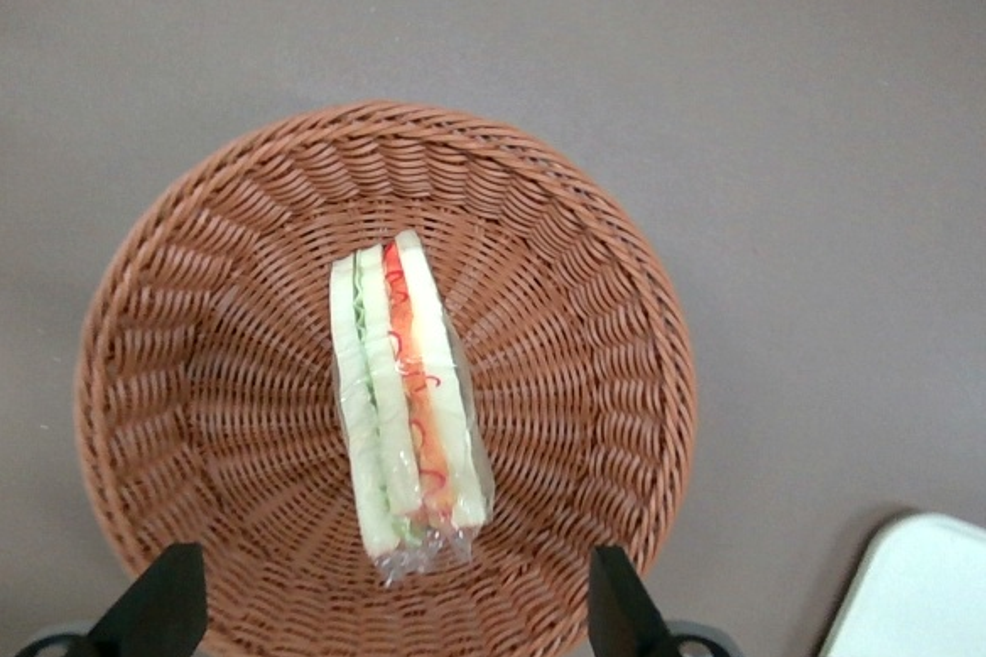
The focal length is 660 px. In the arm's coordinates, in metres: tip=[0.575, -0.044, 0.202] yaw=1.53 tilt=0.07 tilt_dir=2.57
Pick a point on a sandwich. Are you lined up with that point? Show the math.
Sandwich: at (407, 414)
Spot straight below the gripper: (408, 464)
Gap right in the image ≈ 0.000 m
Gap up in the image ≈ 0.017 m
Image right, in the arm's axes = (cos(yaw), sin(yaw)) = (cos(1.53), sin(1.53)) = (0.041, 0.999)
Image up, in the arm's axes = (-sin(yaw), cos(yaw)) = (-0.999, 0.041)
Move = gap right × image right + gap up × image up = 0.000 × (0.041, 0.999) + 0.017 × (-0.999, 0.041) = (-0.017, 0.001) m
Goal = tip + move = (0.575, -0.044) + (-0.017, 0.001) = (0.558, -0.043) m
Length of the move = √((-0.017)² + 0.001²) = 0.017 m
Lined up (within 0.02 m)? 0.017 < 0.02, so yes
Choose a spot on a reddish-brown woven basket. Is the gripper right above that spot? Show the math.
Reddish-brown woven basket: at (615, 287)
Spot straight below the gripper: (408, 464)
Gap right in the image ≈ 0.100 m
Gap up in the image ≈ 0.063 m
Image right, in the arm's axes = (cos(yaw), sin(yaw)) = (cos(1.53), sin(1.53)) = (0.041, 0.999)
Image up, in the arm's axes = (-sin(yaw), cos(yaw)) = (-0.999, 0.041)
Move = gap right × image right + gap up × image up = 0.100 × (0.041, 0.999) + 0.063 × (-0.999, 0.041) = (-0.059, 0.102) m
Goal = tip + move = (0.575, -0.044) + (-0.059, 0.102) = (0.516, 0.058) m
Length of the move = √((-0.059)² + 0.102²) = 0.118 m
Lined up (within 0.02 m)? 0.118 ≥ 0.02, so no
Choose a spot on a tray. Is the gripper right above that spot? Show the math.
Tray: at (919, 617)
Spot straight below the gripper: (408, 464)
Gap right in the image ≈ 0.301 m
Gap up in the image ≈ -0.138 m
Image right, in the arm's axes = (cos(yaw), sin(yaw)) = (cos(1.53), sin(1.53)) = (0.041, 0.999)
Image up, in the arm's axes = (-sin(yaw), cos(yaw)) = (-0.999, 0.041)
Move = gap right × image right + gap up × image up = 0.301 × (0.041, 0.999) + (-0.138) × (-0.999, 0.041) = (0.150, 0.295) m
Goal = tip + move = (0.575, -0.044) + (0.150, 0.295) = (0.725, 0.251) m
Length of the move = √(0.150² + 0.295²) = 0.331 m
Lined up (within 0.02 m)? 0.331 ≥ 0.02, so no
